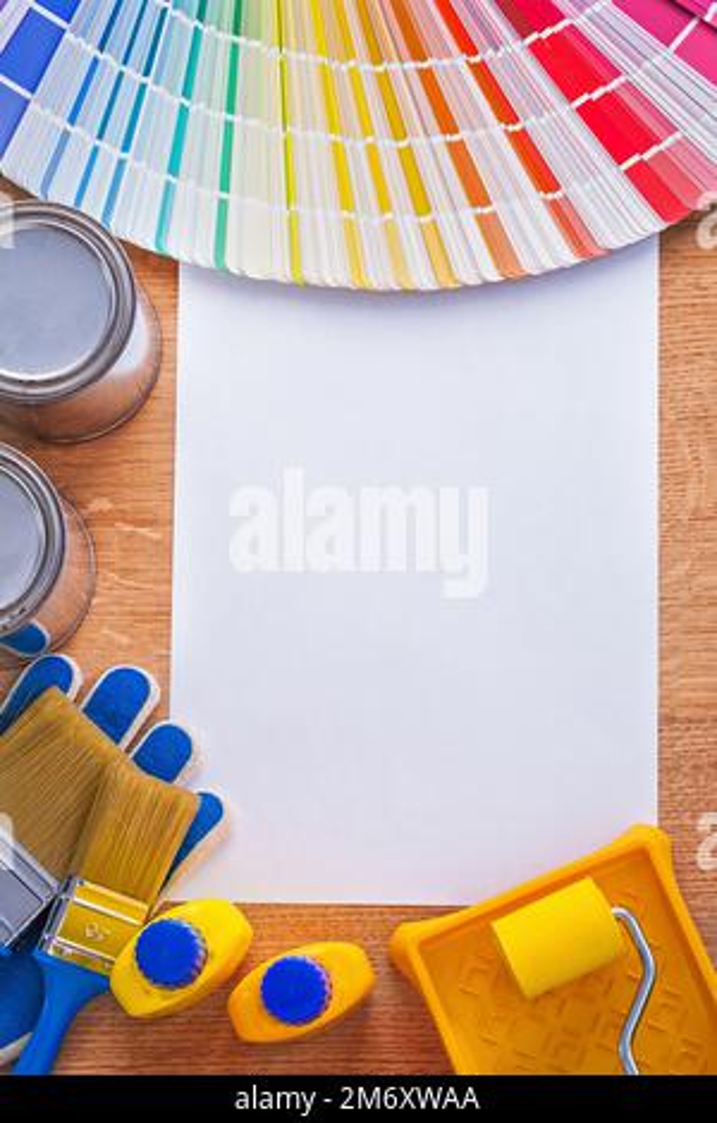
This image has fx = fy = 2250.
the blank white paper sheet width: 21.0 cm
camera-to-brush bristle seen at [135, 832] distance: 94.9 cm
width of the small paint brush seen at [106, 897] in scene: 3.6 cm
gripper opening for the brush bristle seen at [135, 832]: 4.0 cm
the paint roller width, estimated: 6.5 cm
